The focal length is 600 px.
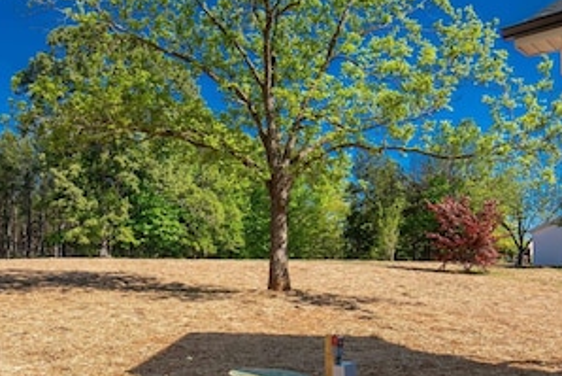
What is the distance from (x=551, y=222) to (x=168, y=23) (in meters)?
41.1

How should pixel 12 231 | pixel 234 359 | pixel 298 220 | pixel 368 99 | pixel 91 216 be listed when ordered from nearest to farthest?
1. pixel 234 359
2. pixel 368 99
3. pixel 91 216
4. pixel 298 220
5. pixel 12 231

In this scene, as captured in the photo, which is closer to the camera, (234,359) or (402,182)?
(234,359)

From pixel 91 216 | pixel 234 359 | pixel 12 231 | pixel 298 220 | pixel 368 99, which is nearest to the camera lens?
pixel 234 359

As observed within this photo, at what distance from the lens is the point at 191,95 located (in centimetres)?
1213

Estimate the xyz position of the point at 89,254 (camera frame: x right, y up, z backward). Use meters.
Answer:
(-11.84, -4.06, -35.60)

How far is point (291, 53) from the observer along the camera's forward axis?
11.7 m

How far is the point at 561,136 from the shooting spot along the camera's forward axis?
11214 millimetres

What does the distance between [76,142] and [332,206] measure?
28.6 meters

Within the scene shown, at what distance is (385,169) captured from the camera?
41630mm

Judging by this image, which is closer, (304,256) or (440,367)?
(440,367)

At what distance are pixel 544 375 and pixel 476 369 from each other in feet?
2.12

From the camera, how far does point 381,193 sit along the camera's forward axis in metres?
42.1

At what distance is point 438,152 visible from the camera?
11.9 m

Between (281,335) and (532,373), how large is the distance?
3079 mm

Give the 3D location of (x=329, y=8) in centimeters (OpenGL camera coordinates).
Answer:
(84, 333, -1196)

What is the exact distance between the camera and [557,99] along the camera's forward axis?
1115cm

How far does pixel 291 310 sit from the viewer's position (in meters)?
9.83

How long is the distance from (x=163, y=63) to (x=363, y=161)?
27.3m

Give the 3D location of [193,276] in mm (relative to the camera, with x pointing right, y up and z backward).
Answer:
(-2119, -2127, -14032)

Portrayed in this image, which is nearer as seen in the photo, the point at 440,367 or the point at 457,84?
the point at 440,367

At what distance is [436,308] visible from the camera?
432 inches

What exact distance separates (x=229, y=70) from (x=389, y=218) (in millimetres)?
27683
